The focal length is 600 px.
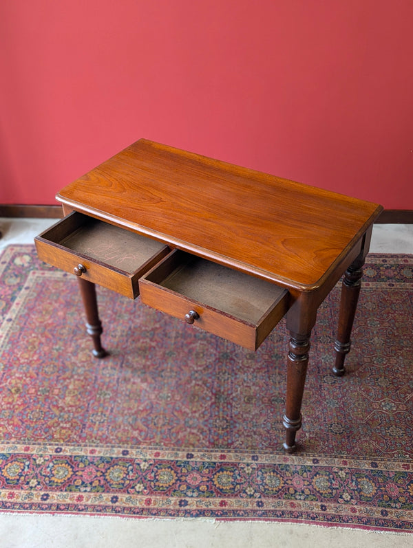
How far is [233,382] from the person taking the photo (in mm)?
2293

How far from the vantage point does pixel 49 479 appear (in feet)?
6.59

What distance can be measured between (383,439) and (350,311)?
1.49 ft

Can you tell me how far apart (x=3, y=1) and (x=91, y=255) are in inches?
56.1

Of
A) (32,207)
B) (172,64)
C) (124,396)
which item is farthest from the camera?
(32,207)

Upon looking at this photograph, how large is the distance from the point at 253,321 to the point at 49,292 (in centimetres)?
137

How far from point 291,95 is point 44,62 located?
3.72 feet

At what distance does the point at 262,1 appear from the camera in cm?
246

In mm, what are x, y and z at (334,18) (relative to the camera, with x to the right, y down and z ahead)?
(521, -1043, 2461)

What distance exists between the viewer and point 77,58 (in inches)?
107

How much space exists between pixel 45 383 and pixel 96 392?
209 mm

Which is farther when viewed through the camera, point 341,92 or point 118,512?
point 341,92

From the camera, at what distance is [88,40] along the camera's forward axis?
266cm

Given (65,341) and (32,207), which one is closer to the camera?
(65,341)

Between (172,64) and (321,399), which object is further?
(172,64)

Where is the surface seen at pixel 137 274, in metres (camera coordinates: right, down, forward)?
(-0.20, 0.00, 1.72)

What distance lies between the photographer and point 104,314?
262 cm

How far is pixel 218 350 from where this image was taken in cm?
243

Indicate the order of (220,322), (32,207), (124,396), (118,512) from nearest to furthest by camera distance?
(220,322), (118,512), (124,396), (32,207)

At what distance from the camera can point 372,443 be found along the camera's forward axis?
2.06m

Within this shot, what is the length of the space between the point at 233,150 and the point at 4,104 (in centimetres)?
113

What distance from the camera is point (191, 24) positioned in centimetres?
256

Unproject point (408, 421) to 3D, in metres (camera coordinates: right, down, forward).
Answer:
(0.71, 0.52, 2.12)
